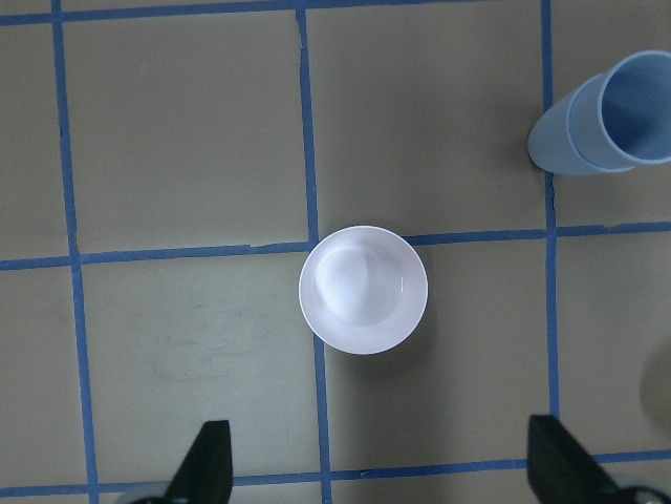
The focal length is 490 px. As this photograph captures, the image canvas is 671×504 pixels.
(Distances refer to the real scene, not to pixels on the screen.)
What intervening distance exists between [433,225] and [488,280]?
81 millimetres

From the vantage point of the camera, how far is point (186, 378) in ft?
1.673

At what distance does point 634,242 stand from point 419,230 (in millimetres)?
221

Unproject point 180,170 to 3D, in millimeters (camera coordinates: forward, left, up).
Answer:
(489, 163, 79)

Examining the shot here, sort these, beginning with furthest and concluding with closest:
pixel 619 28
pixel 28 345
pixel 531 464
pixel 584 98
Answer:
pixel 28 345, pixel 619 28, pixel 584 98, pixel 531 464

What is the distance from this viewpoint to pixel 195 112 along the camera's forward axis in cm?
48.3

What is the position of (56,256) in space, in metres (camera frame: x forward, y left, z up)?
(0.496, 0.292, -0.006)

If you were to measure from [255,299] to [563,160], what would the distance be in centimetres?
31.7

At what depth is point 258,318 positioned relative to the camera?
504mm

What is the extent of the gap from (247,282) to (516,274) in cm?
27.4

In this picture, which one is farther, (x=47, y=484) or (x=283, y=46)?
(x=47, y=484)

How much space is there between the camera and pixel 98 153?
48.6 cm

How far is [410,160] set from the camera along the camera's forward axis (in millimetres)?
490

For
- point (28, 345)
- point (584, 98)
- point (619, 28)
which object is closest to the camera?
point (584, 98)

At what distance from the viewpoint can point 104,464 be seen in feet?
1.702

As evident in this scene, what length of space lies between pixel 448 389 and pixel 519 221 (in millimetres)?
189

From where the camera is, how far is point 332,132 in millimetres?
486

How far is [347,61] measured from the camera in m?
0.479

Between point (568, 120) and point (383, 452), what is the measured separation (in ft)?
1.215

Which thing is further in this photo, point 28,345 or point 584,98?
point 28,345

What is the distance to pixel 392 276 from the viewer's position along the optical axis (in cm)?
49.3

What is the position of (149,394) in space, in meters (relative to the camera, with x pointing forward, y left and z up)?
(0.512, 0.203, -0.150)

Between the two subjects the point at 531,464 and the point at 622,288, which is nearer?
the point at 531,464
